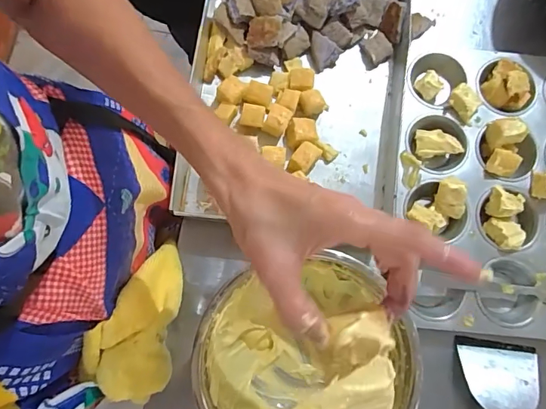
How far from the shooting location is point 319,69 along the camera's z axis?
0.551 metres

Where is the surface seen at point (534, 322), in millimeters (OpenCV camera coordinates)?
(278, 126, 465)

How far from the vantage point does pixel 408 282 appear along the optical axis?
0.831ft

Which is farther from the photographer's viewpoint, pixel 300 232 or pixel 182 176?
pixel 182 176

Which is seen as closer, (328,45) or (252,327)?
(252,327)

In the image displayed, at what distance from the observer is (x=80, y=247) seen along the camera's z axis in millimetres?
338

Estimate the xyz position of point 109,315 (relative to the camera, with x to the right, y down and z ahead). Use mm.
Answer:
(-136, 93, 379)

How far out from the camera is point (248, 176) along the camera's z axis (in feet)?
0.859

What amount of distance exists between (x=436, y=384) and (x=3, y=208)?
453 millimetres

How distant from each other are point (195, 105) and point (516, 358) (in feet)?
1.423

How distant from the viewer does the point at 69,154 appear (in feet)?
1.102

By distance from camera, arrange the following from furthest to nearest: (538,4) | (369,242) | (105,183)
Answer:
(538,4) > (105,183) > (369,242)

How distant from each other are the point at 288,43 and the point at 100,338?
0.379 meters

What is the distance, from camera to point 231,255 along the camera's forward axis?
1.647 ft

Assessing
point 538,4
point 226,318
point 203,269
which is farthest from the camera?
point 538,4

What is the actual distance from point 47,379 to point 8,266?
17.5 cm

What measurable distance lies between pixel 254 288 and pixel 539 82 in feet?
1.359

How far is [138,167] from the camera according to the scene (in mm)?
415

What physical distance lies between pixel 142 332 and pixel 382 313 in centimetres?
22.3

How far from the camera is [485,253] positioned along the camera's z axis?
1.597 ft

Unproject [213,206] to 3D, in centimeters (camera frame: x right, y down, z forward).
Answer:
(-6.8, 0.2, 51.0)

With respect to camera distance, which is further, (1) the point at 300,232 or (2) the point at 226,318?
(2) the point at 226,318

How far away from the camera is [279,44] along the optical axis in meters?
0.524
